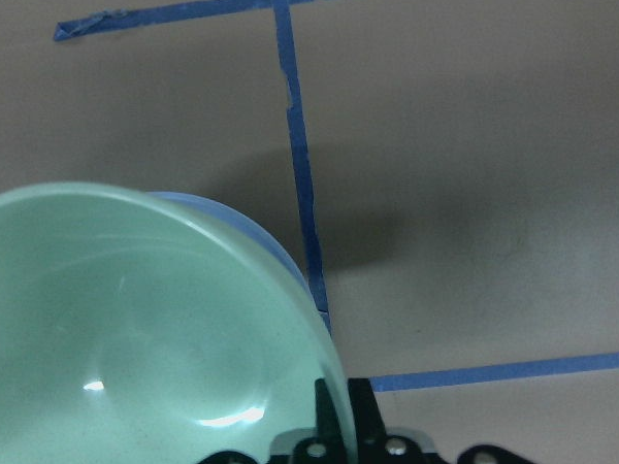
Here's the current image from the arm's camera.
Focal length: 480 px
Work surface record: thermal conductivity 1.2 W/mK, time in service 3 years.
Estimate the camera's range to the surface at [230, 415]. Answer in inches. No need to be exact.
approximately 8 inches

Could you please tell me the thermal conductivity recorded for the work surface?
1.2 W/mK

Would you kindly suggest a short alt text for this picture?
Pale green bowl at a robot gripper above a taped tabletop

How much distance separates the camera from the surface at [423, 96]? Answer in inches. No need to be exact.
approximately 11 inches

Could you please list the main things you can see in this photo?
green bowl, blue round item, blue tape, black gripper, grey surface

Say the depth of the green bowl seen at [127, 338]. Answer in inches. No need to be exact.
approximately 8 inches

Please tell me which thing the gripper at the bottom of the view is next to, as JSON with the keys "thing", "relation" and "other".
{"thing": "gripper", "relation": "next to", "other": "green bowl"}

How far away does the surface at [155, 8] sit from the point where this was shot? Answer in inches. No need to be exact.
approximately 11 inches

